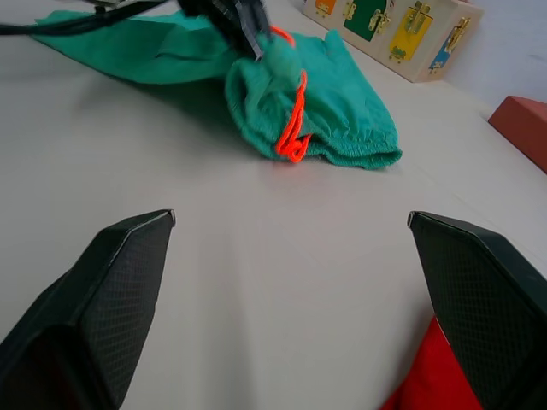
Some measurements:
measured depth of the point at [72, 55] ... 297 millimetres.
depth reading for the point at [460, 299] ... 75 millimetres.
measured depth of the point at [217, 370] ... 140 millimetres.
